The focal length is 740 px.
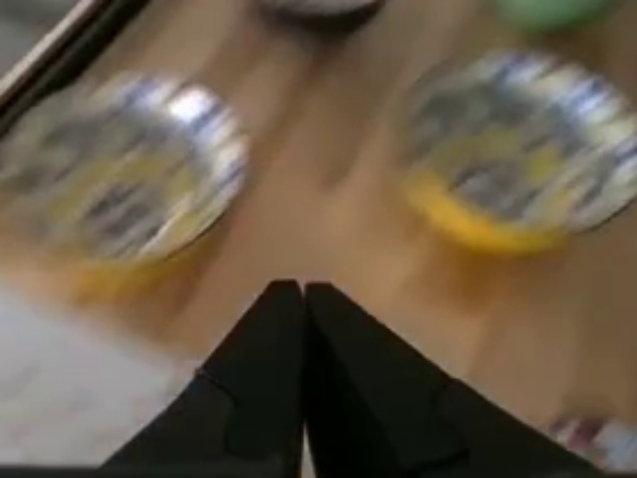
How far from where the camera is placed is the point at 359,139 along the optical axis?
1.445 ft

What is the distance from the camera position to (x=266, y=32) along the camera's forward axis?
19.39 inches

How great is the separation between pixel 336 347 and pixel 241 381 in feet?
0.050

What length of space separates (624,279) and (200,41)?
293 millimetres

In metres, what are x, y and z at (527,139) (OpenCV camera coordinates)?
(0.117, -0.057, 0.428)

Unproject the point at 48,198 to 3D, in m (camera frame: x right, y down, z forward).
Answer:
(-0.139, -0.021, 0.365)

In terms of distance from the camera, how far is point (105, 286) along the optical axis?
0.364 m

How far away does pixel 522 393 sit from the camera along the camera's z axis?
0.355 meters

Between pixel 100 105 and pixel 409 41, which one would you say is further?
pixel 409 41

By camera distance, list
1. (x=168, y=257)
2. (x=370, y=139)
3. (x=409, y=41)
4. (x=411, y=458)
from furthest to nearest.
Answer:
1. (x=409, y=41)
2. (x=370, y=139)
3. (x=168, y=257)
4. (x=411, y=458)

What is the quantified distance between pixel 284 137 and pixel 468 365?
16.9 cm

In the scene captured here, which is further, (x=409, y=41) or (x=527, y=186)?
(x=409, y=41)

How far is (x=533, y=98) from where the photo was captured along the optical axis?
416mm

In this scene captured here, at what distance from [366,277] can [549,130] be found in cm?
13.6

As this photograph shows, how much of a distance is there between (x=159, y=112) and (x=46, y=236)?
0.087 m

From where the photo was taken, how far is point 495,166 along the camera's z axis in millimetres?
437

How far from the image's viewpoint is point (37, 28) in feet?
5.557

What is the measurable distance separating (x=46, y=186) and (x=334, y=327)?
311 mm

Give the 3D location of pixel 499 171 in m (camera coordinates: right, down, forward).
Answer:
(0.103, -0.040, 0.435)

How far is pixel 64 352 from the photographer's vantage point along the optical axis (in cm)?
17.6

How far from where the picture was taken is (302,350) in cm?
8.3

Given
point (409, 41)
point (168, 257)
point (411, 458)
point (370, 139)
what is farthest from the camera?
point (409, 41)
